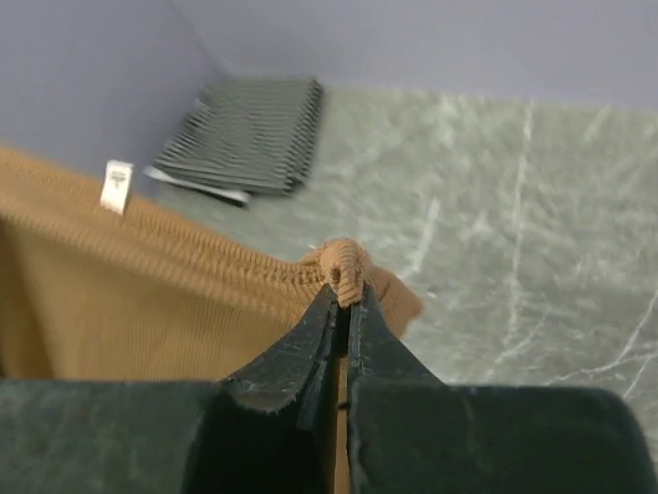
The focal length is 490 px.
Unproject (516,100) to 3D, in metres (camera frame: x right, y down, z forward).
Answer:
(0.247, -0.193, 0.619)

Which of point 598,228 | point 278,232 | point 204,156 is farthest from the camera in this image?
point 204,156

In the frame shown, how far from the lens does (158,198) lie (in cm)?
82.8

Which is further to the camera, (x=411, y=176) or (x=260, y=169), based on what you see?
(x=260, y=169)

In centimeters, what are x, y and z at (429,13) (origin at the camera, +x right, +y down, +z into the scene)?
(12.1, -28.2, 57.2)

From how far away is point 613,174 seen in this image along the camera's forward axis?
1.703 feet

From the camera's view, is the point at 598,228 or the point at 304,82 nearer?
the point at 598,228

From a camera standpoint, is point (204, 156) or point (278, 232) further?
point (204, 156)

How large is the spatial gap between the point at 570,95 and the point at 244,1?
479 millimetres

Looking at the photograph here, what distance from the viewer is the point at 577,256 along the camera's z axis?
49.7 centimetres

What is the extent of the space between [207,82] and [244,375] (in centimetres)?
91.8

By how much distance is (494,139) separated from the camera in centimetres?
60.5

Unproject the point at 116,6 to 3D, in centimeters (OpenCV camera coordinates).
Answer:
(-32.2, -36.5, 75.2)

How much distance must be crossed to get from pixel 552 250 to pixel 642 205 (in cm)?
10.4

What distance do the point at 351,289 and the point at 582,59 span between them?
53.1 cm

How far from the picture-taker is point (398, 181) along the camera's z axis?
638mm

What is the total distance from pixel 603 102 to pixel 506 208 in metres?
0.181

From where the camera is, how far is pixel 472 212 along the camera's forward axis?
22.52 inches

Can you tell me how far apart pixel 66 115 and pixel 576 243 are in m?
0.712

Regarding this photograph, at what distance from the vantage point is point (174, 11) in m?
0.826

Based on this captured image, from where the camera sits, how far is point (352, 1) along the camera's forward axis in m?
0.614

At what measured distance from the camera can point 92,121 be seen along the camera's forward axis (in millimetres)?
764

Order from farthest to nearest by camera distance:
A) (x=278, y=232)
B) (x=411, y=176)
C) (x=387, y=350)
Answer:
(x=278, y=232) > (x=411, y=176) > (x=387, y=350)
